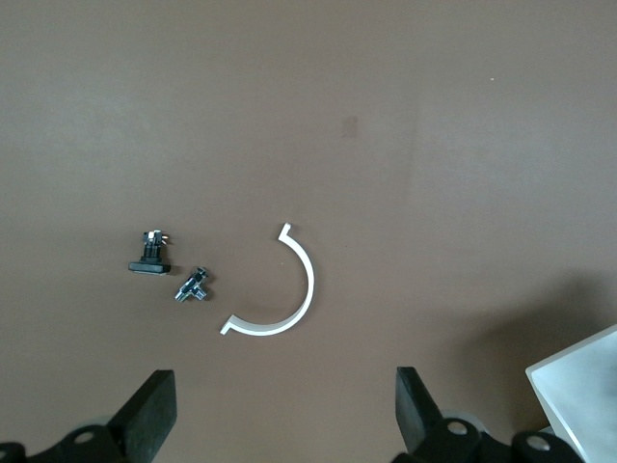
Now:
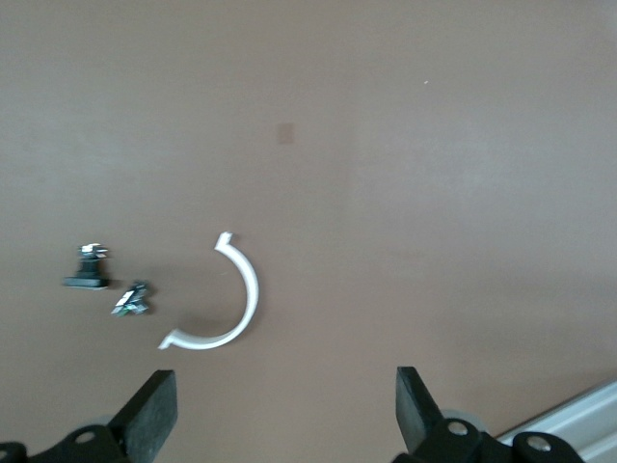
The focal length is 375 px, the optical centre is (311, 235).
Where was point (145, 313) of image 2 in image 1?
[205, 299]
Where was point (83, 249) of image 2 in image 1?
[148, 235]
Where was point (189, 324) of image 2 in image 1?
[247, 311]
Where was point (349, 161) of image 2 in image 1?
[411, 157]
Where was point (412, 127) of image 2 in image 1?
[475, 125]
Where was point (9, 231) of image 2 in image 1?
[77, 216]
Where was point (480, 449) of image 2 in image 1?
on the gripper
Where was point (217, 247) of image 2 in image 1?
[276, 237]
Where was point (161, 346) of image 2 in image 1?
[220, 331]
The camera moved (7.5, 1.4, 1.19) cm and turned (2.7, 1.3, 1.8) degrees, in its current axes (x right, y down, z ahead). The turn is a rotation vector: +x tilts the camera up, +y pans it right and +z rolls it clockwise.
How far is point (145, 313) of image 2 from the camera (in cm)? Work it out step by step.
In image 1: (205, 299)
Lens distortion: small
Without the rotation = (205, 299) rotated by (-2.7, -1.3, -1.8) degrees = (197, 321)
Disparity in x = 197 − 145 = 52 px
Pixels from centre = 197 − 311 = -114 px
Depth = (focal length × move right − pixels from centre × move ahead) ÷ disparity = (375 × 7.5 − (-114) × 1.19) ÷ 52 = (2812.5 − (-135.66)) ÷ 52 = 2948.16 ÷ 52 = 56.7 cm
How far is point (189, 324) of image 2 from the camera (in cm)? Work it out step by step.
In image 1: (247, 311)
Lens distortion: small
Without the rotation = (247, 311) rotated by (-2.7, -1.3, -1.8) degrees = (240, 332)
Disparity in x = 240 − 189 = 51 px
Pixels from centre = 240 − 311 = -71 px
Depth = (focal length × move right − pixels from centre × move ahead) ÷ disparity = (375 × 7.5 − (-71) × 1.19) ÷ 51 = (2812.5 − (-84.49)) ÷ 51 = 2896.99 ÷ 51 = 56.8 cm
